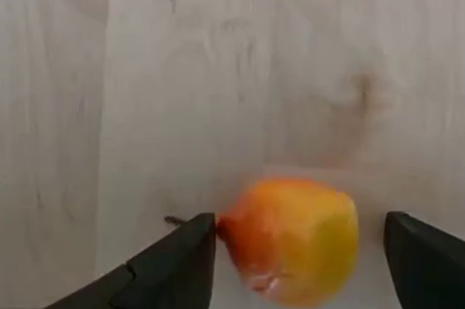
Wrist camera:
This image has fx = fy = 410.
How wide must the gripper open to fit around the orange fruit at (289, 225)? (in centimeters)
about 3.4 cm

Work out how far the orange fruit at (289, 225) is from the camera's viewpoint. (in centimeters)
about 9.7 cm

